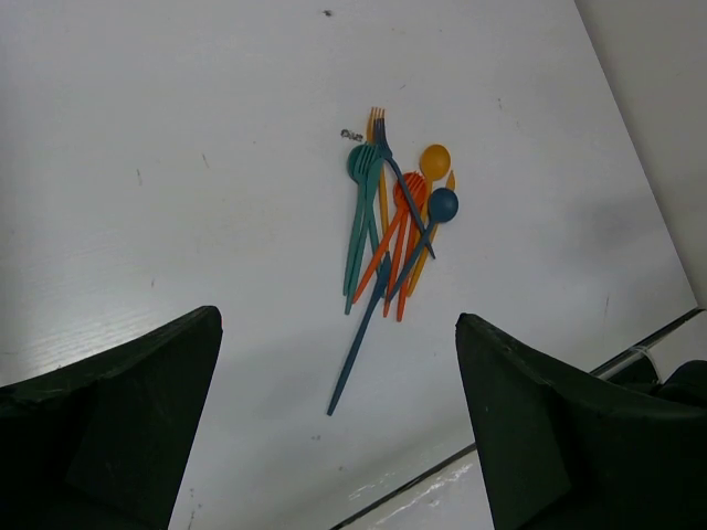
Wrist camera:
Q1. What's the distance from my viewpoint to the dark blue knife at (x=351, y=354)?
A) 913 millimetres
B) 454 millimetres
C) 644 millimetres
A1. B

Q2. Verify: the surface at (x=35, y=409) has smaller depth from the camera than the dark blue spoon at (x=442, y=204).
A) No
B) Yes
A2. B

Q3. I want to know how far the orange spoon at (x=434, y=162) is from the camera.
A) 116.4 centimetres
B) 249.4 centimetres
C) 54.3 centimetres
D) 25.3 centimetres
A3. C

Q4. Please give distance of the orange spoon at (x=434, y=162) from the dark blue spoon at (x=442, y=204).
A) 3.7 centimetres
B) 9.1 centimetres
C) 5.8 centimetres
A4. C

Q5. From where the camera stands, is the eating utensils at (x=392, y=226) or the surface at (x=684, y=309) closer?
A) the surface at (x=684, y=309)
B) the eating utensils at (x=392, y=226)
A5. B

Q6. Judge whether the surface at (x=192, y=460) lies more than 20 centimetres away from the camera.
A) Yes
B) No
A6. A

